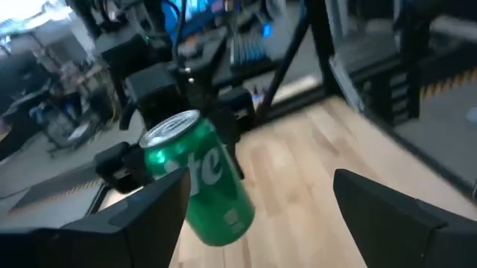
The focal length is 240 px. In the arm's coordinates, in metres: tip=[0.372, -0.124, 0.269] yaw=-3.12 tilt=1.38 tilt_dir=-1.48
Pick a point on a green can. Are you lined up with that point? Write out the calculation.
Green can: at (205, 179)
Going straight down, the gripper lands: below the picture
Gap right in the picture ~ -0.055 m
Gap up in the picture ~ 0.062 m
Picture right, in the arm's axes = (cos(yaw), sin(yaw)) = (cos(-3.12), sin(-3.12)) = (-1.000, -0.022)
Picture up, in the arm's axes = (-sin(yaw), cos(yaw)) = (0.022, -1.000)
Move = gap right * picture right + gap up * picture up = -0.055 * (-1.000, -0.022) + 0.062 * (0.022, -1.000) = (0.056, -0.061) m
New position = tip + move = (0.372, -0.124) + (0.056, -0.061) = (0.428, -0.185) m
Length of the move = sqrt(0.056**2 + (-0.061)**2) = 0.083 m
Lined up (within 0.02 m)? 0.083 >= 0.02, so no
